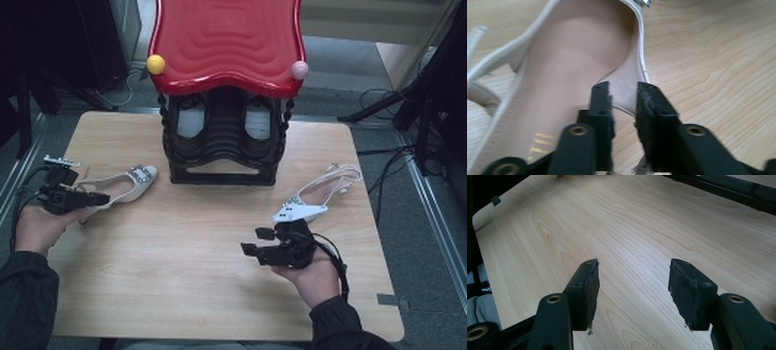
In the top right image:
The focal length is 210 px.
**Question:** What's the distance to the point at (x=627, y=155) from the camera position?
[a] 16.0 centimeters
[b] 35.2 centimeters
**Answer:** a

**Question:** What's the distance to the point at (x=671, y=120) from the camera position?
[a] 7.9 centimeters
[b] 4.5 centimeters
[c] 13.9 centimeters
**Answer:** a

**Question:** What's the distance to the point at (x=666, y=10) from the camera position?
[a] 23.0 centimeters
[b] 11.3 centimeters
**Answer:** a

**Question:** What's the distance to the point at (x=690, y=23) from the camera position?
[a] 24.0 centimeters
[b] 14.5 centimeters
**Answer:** a

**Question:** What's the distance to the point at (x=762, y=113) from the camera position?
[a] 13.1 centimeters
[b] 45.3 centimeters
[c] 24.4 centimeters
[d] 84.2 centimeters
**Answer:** c

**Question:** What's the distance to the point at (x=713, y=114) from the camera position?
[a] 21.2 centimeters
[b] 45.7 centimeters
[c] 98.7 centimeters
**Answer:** a

